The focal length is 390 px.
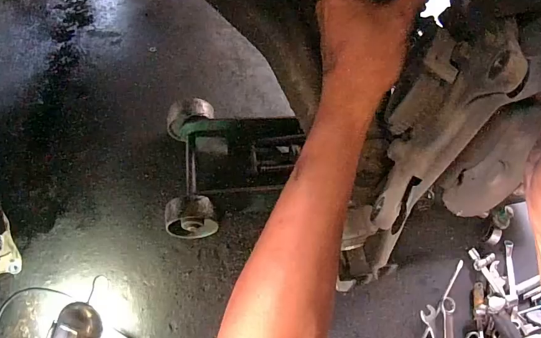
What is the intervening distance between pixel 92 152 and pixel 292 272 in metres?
0.604

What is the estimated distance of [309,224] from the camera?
26.1 cm

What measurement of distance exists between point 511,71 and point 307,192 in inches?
6.19

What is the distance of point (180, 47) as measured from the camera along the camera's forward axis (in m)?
0.917

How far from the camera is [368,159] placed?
365mm

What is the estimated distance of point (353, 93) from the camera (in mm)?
264

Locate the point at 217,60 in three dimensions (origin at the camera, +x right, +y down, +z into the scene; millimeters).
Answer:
(-137, -270, 932)

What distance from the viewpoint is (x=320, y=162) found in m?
0.266

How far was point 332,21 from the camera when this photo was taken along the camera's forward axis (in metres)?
0.264

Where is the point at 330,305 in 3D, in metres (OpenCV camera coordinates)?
(0.043, 0.101, 0.271)

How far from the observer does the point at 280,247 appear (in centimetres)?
26.2

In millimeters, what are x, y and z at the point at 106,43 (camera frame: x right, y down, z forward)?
(-419, -315, 865)

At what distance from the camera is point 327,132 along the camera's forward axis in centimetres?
26.9

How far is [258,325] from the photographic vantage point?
245mm
